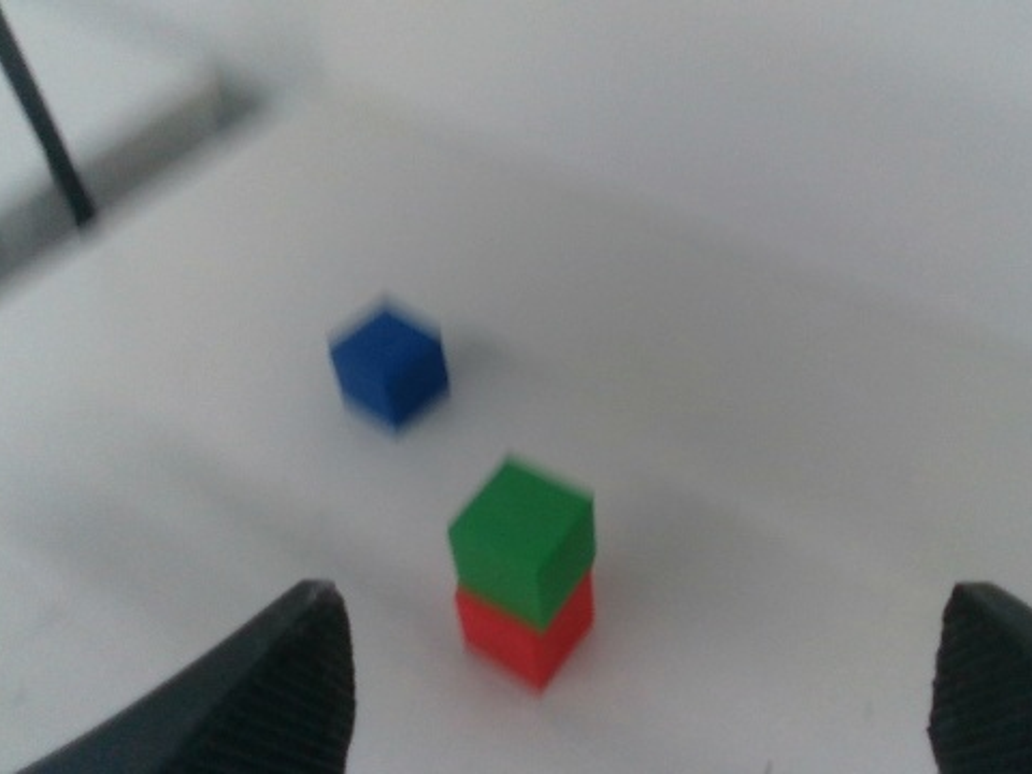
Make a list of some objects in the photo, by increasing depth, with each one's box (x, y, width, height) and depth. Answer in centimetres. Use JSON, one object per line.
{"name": "green cube", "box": [449, 458, 147, 174], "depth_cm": 43.8}
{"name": "red cube", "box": [456, 572, 137, 118], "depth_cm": 47.8}
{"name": "blue cube", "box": [331, 303, 118, 129], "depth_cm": 59.2}

